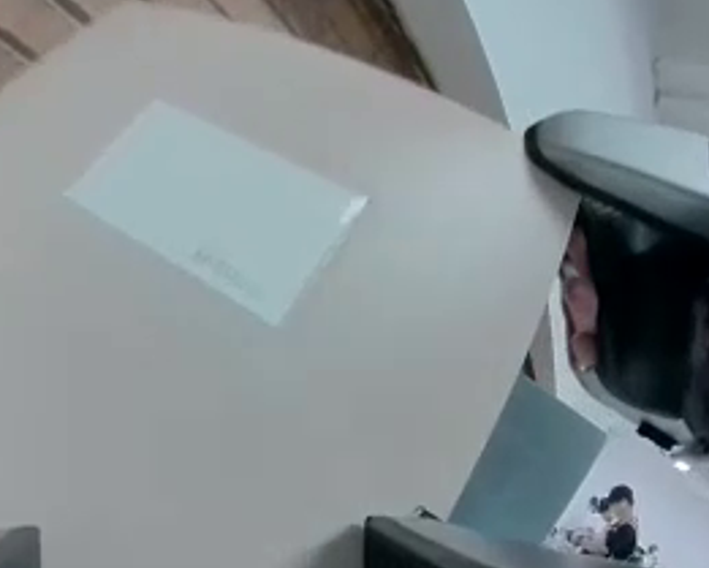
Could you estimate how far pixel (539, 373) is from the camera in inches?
64.9 inches
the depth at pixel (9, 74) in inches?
10.1 inches
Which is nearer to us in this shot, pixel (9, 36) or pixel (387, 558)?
pixel (387, 558)
